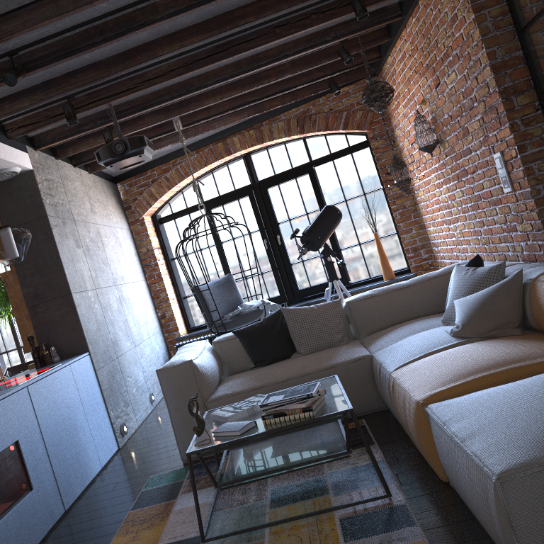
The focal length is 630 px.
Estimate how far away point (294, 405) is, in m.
2.890
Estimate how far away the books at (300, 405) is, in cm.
291.4
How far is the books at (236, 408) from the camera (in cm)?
326.1
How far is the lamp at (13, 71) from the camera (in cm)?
363.8
